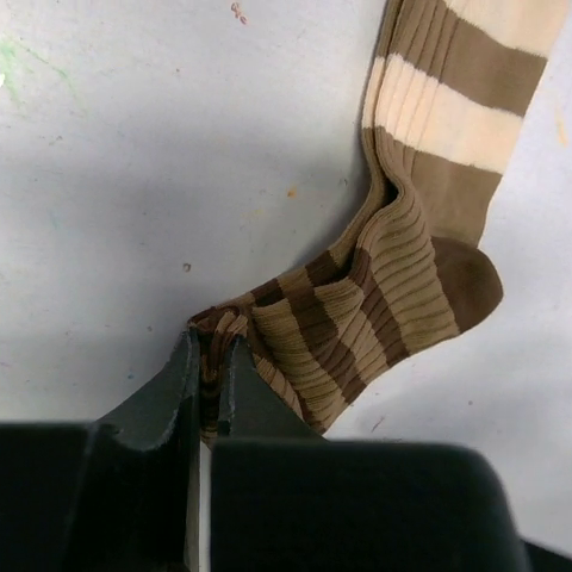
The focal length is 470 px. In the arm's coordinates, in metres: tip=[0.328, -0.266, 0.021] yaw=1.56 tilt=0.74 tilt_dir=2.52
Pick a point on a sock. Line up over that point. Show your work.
Sock: pixel (418, 268)
Where the gripper would land: (204, 331)
Offset right in the picture ≈ 0.080 m
Offset up in the picture ≈ 0.018 m
Picture right, in the arm's axes = (cos(yaw), sin(yaw)) = (cos(1.56), sin(1.56)) = (0.011, 1.000)
Picture up, in the arm's axes = (-sin(yaw), cos(yaw)) = (-1.000, 0.011)
Move = offset right × picture right + offset up × picture up = 0.080 × (0.011, 1.000) + 0.018 × (-1.000, 0.011) = (-0.017, 0.080) m
Target = tip + move = (0.328, -0.266) + (-0.017, 0.080) = (0.311, -0.186) m
Distance to move = √((-0.017)² + 0.080²) = 0.082 m
Lined up to begin with (within 0.02 m)? 0.082 ≥ 0.02, so no
